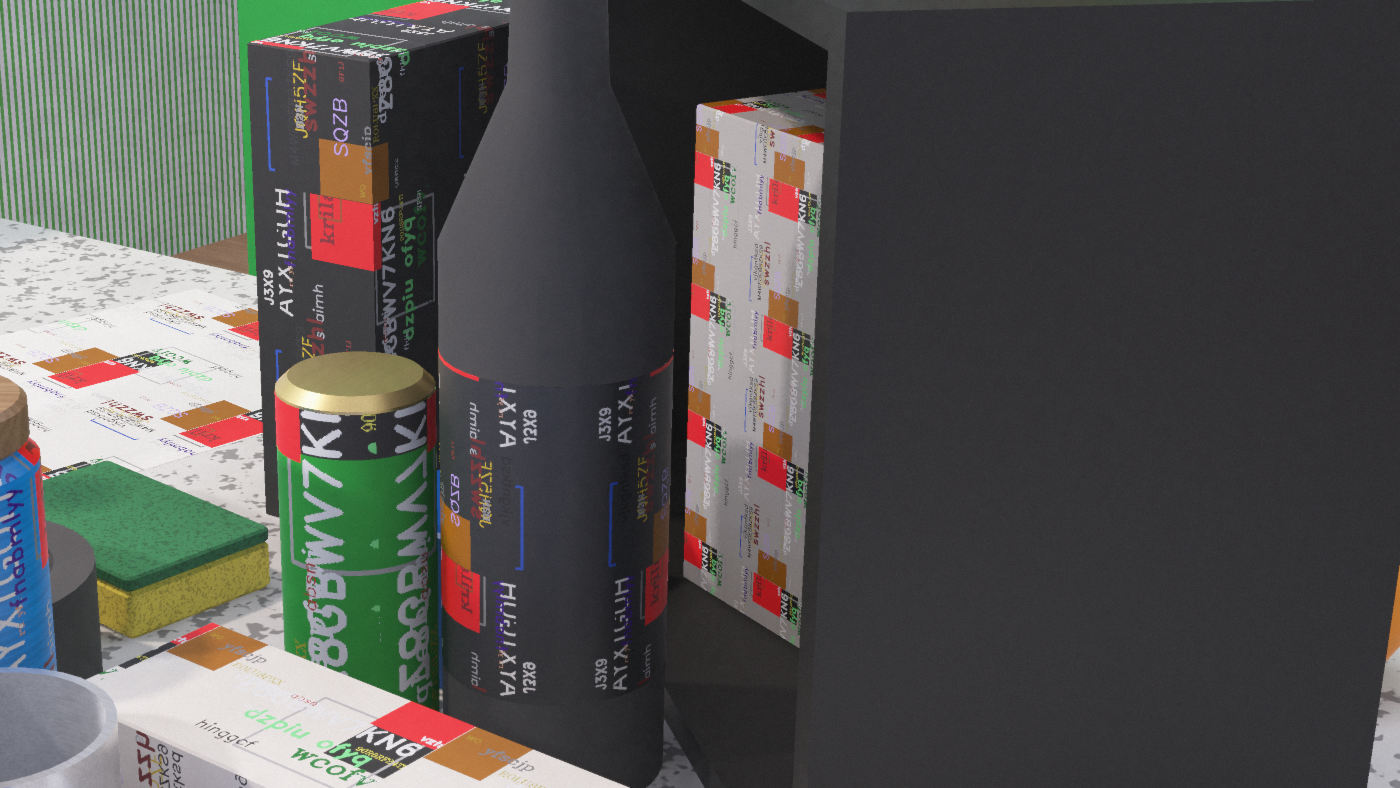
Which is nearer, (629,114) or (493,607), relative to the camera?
(493,607)

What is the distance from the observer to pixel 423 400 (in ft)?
2.421

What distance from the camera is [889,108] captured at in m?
0.589

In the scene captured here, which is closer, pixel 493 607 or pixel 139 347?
pixel 493 607

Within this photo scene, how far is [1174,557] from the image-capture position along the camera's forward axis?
66.3 centimetres

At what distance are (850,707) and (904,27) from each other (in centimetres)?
19.7

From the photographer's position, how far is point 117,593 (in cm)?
85.0

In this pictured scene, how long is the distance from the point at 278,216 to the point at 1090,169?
0.416m

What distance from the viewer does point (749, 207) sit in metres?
0.812

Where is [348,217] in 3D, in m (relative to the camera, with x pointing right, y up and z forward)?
(-0.141, 0.071, 0.902)

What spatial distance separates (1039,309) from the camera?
0.622 metres

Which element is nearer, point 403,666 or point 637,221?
point 637,221

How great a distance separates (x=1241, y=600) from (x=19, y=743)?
0.362 meters

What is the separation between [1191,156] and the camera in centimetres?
61.9

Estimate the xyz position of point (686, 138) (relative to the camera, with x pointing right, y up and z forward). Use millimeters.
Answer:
(-6, 112, 988)

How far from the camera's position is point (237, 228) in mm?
4496

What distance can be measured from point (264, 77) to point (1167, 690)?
0.444m
